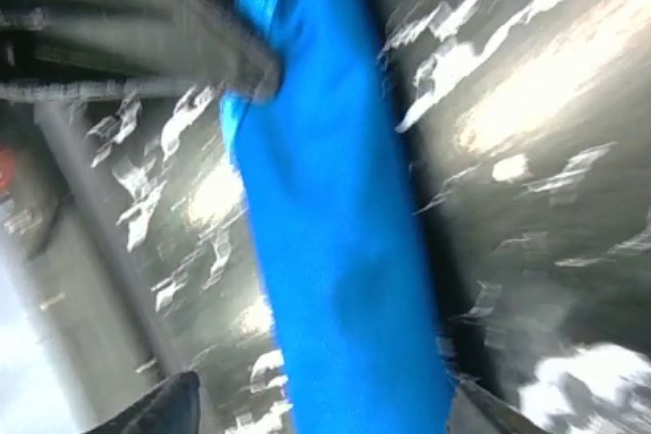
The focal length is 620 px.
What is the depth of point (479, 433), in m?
0.12
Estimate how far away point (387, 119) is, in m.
0.17
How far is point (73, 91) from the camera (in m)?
0.18
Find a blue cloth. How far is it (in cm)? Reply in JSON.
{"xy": [315, 152], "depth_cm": 17.7}
